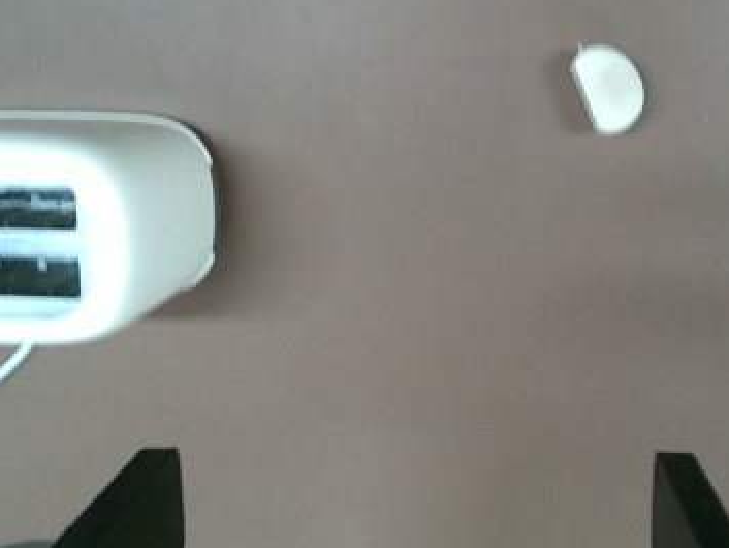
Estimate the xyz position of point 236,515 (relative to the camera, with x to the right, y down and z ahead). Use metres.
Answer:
(-0.104, 0.200, 0.708)

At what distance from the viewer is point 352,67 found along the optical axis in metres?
0.604

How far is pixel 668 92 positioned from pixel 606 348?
8.10 inches

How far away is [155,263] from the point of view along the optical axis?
53.5 centimetres

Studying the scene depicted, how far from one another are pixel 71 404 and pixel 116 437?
46mm

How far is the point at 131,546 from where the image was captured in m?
0.140

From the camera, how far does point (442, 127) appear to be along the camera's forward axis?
0.604 m

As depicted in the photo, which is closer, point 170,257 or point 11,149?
point 11,149

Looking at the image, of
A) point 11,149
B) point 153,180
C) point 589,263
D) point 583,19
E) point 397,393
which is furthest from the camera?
point 397,393

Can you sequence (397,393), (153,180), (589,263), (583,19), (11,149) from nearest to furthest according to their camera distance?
(11,149)
(153,180)
(583,19)
(589,263)
(397,393)

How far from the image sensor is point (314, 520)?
69.8 centimetres

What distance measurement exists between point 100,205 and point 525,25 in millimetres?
321

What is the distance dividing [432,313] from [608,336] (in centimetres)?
14.0

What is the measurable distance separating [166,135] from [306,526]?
341mm

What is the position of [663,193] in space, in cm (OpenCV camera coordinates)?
(22.9, -6.1, 58.9)

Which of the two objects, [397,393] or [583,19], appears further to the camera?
[397,393]

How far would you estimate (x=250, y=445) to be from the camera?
691 millimetres

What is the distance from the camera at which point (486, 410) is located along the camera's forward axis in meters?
0.652

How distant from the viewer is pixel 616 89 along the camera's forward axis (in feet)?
1.809

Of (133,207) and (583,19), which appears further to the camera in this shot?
(583,19)

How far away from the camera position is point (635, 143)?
584mm

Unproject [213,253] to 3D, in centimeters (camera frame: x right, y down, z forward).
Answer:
(-11.7, -1.8, 65.5)

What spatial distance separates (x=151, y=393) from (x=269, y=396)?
0.321ft
